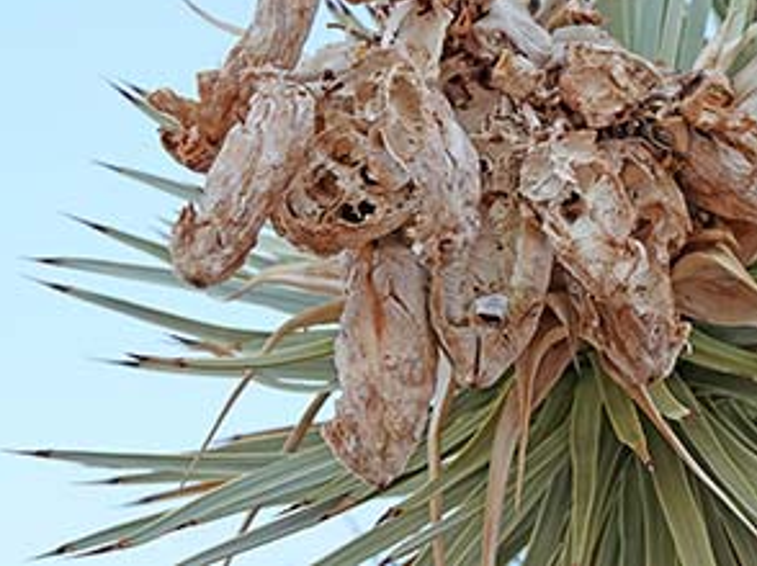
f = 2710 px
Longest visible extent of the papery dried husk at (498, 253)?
8.1 centimetres

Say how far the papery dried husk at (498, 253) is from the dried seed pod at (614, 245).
3.5 centimetres

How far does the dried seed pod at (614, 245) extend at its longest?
7.3 centimetres

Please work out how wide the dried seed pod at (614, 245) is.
3.8 centimetres

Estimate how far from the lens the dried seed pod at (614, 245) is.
74.7 centimetres

